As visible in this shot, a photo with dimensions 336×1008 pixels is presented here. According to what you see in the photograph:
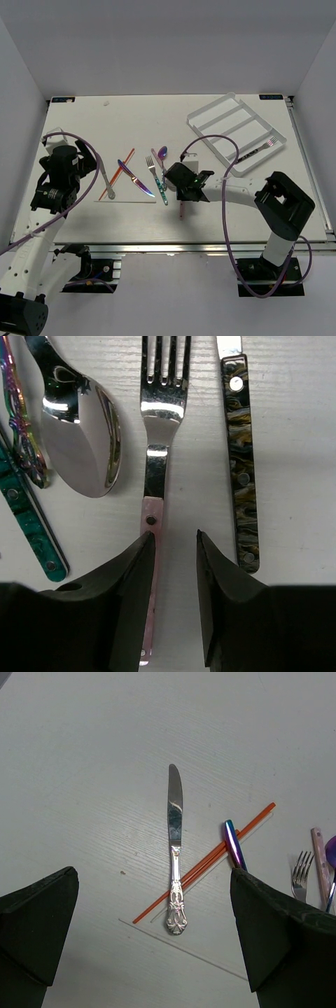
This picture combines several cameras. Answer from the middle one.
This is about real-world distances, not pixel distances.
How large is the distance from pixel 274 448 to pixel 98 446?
0.296 ft

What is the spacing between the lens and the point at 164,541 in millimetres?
163

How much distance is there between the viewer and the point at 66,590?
7.3cm

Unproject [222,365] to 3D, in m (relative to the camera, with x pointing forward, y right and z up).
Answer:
(0.127, 0.026, 0.065)

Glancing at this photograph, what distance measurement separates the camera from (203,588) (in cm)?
10.7

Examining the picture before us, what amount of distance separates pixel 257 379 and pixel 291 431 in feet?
0.104

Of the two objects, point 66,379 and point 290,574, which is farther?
point 290,574

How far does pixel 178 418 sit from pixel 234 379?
1.31 inches

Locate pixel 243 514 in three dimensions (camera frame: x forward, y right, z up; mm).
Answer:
(146, 41, -6)

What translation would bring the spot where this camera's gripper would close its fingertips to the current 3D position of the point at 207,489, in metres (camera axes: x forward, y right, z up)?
(0.003, 0.018, 0.027)

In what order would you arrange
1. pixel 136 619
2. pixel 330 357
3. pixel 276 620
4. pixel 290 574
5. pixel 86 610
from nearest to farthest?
1. pixel 276 620
2. pixel 86 610
3. pixel 136 619
4. pixel 330 357
5. pixel 290 574

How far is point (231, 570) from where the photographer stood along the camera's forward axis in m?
0.091

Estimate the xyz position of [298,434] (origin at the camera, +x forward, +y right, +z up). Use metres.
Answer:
(0.140, 0.069, 0.037)

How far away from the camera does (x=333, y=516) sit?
0.491 ft

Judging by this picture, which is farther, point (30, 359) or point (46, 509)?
point (46, 509)

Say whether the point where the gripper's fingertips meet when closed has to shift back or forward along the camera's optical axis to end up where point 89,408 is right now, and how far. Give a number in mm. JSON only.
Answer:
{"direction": "back", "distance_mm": 20}

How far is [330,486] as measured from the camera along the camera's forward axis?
0.146 m

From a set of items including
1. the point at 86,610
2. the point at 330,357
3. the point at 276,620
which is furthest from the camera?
the point at 330,357

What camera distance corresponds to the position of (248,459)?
0.450 ft

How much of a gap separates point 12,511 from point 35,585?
5.3 centimetres

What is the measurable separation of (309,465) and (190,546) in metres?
0.080

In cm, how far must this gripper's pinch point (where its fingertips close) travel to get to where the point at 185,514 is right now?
1.6

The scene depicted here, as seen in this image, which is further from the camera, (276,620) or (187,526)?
(187,526)

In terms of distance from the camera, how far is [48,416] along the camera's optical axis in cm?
13.5

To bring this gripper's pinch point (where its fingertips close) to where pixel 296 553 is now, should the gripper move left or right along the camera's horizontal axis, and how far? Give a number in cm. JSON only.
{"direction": "right", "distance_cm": 7.2}

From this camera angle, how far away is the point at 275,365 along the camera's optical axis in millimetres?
133

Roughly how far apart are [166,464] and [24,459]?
76 mm
